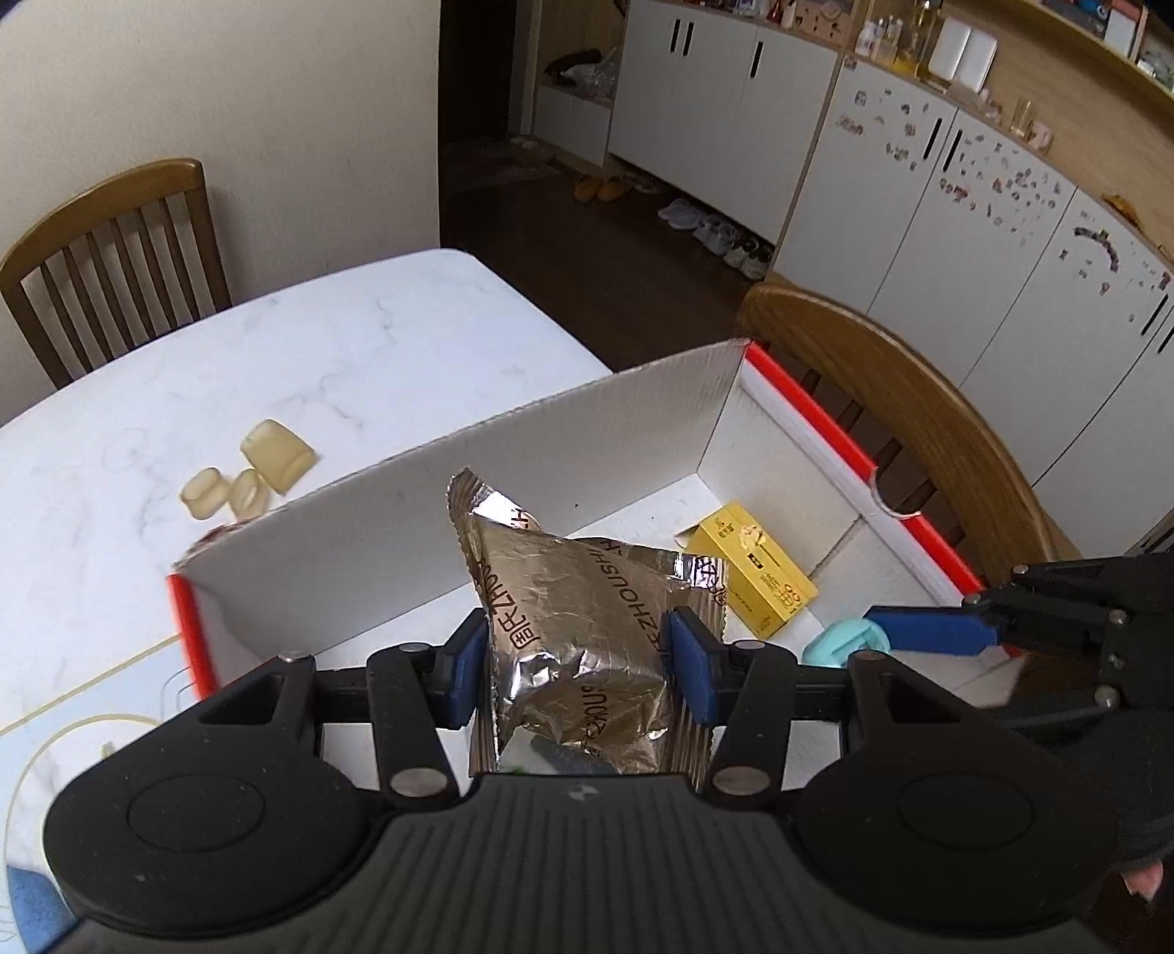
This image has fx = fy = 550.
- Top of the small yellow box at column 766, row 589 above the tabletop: 0.035 meters.
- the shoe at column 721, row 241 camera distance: 2.007 meters.
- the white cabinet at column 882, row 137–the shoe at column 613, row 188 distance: 1.312 meters.
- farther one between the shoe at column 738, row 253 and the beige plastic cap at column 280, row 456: The shoe.
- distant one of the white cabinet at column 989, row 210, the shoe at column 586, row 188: The shoe.
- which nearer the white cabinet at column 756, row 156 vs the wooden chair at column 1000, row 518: The wooden chair.
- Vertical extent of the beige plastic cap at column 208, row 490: 0.016 meters.
